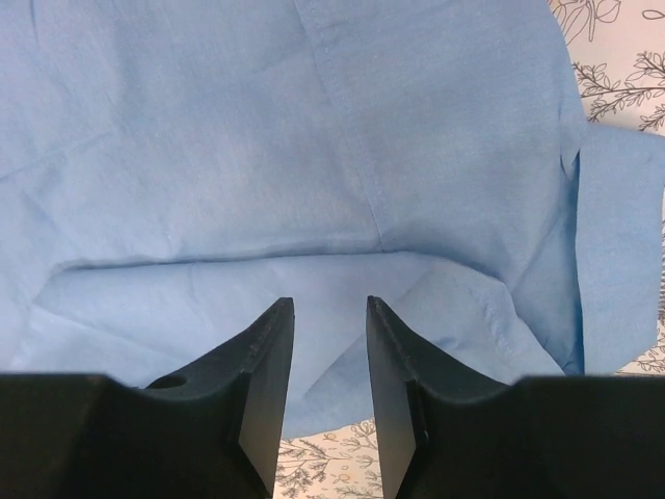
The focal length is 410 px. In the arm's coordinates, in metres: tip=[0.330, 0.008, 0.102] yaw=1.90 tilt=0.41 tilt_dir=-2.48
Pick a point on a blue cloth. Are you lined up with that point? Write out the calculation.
Blue cloth: at (211, 160)
Spot straight below the gripper: (353, 213)
Error right in the picture ≈ -0.079 m
Error up in the picture ≈ 0.027 m
Picture right, in the arm's axes = (cos(yaw), sin(yaw)) = (cos(1.90), sin(1.90)) = (-0.323, 0.946)
Picture up, in the arm's axes = (-sin(yaw), cos(yaw)) = (-0.946, -0.323)
Move = error right × picture right + error up × picture up = -0.079 × (-0.323, 0.946) + 0.027 × (-0.946, -0.323) = (0.000, -0.083) m
Target = tip + move = (0.330, 0.008) + (0.000, -0.083) = (0.330, -0.075) m
Length of the move = √(0.000² + (-0.083)²) = 0.083 m
Lined up (within 0.02 m)? 0.083 ≥ 0.02, so no
